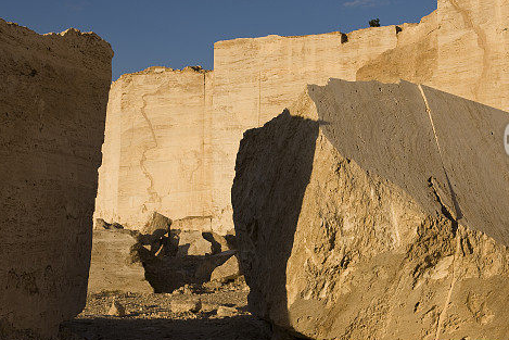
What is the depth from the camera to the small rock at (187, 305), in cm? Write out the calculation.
Edges: (170, 306), (201, 305)
True span parallel to the image plane ~ 26.8 cm
Span in the image = sqrt((201 - 170)**2 + (306 - 305)**2) = 31 px
Focal length ~ 700 px
Depth = focal length * true span / span in the image = 700 * 26.8 / 31 = 605.2 cm
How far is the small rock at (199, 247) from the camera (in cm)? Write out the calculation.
Edges: (187, 249), (212, 249)
True span parallel to the image plane ~ 36.0 cm
Span in the image = 212 - 187 = 25 px
Depth = focal length * true span / span in the image = 700 * 36.0 / 25 = 1008.0 cm
